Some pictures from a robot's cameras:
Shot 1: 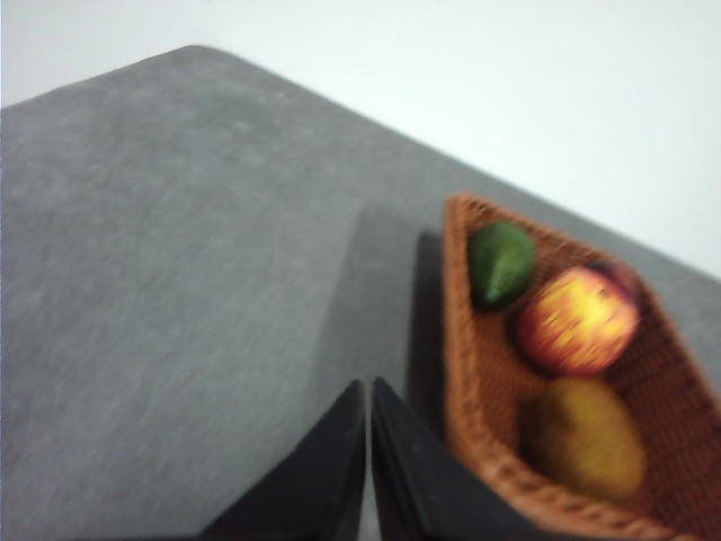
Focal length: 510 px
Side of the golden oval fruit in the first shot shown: right.
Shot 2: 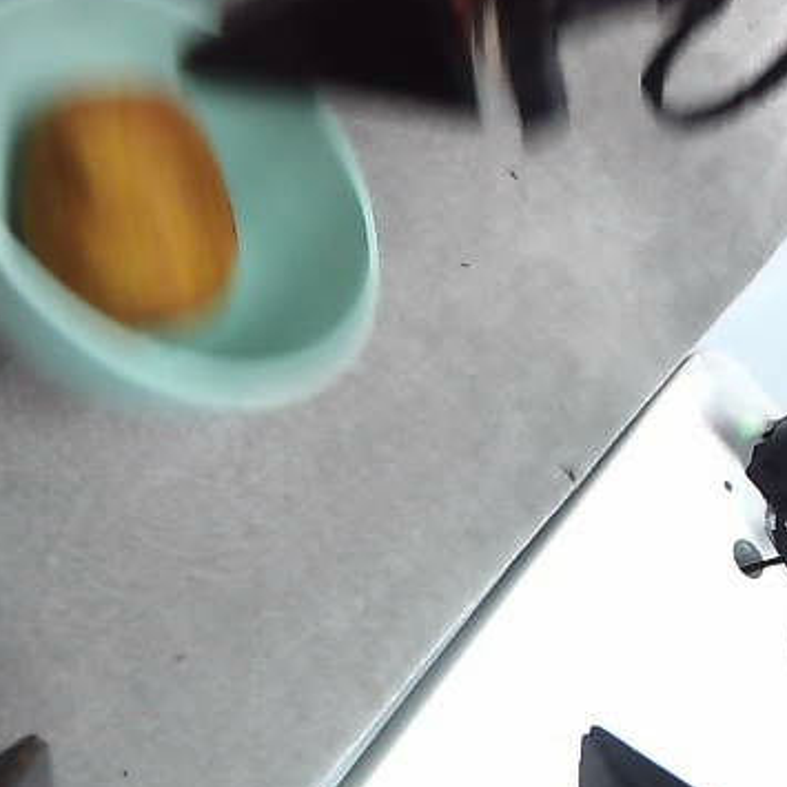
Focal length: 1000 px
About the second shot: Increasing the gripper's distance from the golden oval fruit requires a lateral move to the right.
